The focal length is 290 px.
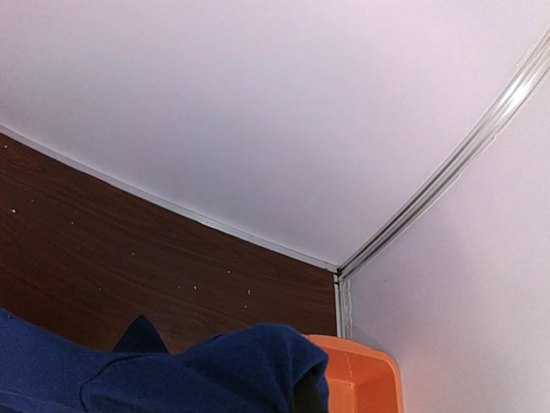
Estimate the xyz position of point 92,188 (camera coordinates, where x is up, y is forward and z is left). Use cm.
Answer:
(3.6, 55.4, 41.4)

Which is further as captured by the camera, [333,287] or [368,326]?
[333,287]

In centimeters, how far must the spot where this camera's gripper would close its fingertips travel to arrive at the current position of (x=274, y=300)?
52.4

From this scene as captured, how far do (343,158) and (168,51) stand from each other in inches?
15.03

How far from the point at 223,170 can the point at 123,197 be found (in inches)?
9.29

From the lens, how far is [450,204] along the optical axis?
525mm

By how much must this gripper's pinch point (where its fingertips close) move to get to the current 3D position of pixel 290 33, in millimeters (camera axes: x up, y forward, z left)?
(326, 317, -15)

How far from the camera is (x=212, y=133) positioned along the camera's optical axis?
1.755 ft

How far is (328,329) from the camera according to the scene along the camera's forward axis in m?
0.60

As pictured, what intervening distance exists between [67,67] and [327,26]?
507mm

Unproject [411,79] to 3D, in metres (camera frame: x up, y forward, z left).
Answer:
(0.217, 0.441, -0.230)

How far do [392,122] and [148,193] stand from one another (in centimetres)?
54.0

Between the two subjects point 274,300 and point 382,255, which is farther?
point 382,255

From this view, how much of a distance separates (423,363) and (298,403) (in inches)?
20.04

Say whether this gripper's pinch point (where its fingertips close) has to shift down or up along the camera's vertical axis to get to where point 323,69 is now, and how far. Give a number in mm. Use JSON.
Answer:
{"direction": "up", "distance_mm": 278}

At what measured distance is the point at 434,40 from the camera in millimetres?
389

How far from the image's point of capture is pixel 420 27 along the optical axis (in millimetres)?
379

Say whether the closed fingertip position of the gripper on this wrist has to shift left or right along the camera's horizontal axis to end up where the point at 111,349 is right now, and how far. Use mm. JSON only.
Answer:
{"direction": "left", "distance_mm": 270}

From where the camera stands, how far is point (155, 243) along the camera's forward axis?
55.1 cm

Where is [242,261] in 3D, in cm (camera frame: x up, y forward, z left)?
(-12.6, 62.6, 8.0)

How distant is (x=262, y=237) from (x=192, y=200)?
18.8 centimetres

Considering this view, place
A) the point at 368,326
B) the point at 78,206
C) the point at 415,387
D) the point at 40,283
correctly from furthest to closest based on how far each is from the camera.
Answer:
1. the point at 368,326
2. the point at 78,206
3. the point at 415,387
4. the point at 40,283

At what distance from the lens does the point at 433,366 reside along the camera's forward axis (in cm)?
40.5

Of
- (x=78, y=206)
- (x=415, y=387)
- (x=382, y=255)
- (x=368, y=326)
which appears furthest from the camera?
(x=382, y=255)

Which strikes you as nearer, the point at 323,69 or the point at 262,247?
the point at 323,69

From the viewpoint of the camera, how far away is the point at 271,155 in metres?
0.56

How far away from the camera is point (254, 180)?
1.968 feet
